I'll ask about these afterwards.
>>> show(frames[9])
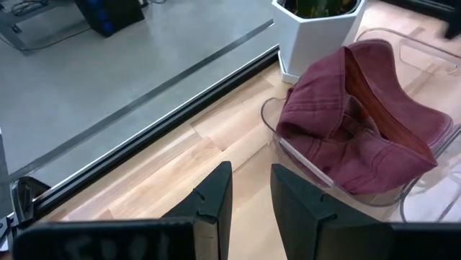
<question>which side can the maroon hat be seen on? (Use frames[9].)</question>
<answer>Right.</answer>
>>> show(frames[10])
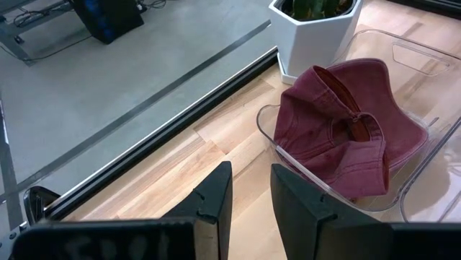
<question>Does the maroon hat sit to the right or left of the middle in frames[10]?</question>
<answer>Right.</answer>
